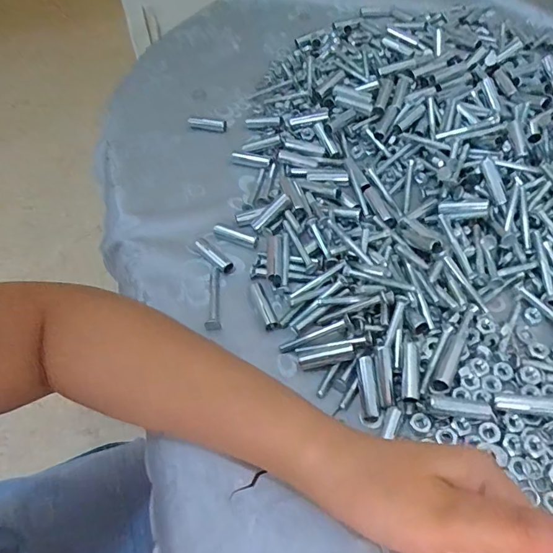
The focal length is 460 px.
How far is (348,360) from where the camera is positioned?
31.9 cm

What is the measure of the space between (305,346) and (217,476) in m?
0.104

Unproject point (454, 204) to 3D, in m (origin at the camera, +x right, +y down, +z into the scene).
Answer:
(0.150, -0.061, 0.388)

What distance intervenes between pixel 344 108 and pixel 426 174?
0.108 m

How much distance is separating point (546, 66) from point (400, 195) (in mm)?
244

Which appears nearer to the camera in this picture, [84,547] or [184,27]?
[84,547]

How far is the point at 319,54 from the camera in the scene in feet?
1.686

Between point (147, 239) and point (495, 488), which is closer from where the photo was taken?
point (495, 488)

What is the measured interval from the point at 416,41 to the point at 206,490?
51.7cm

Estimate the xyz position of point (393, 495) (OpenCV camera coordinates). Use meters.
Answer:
(0.050, 0.094, 0.197)

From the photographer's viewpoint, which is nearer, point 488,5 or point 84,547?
point 84,547

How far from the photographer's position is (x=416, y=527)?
193mm

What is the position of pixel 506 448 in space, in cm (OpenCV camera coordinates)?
(14.5, 10.9, 28.9)

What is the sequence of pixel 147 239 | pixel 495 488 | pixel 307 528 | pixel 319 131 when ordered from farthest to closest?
pixel 319 131 → pixel 147 239 → pixel 307 528 → pixel 495 488

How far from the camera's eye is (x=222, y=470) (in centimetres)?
28.8

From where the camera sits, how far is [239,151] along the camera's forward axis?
45.5 centimetres

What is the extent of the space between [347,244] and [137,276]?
174mm

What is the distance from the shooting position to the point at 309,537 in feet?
0.881

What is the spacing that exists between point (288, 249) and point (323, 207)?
59 mm

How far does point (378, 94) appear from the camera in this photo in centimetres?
45.9

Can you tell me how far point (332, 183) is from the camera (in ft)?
1.381

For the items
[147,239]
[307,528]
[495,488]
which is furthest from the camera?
[147,239]

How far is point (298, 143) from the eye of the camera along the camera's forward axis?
1.485ft
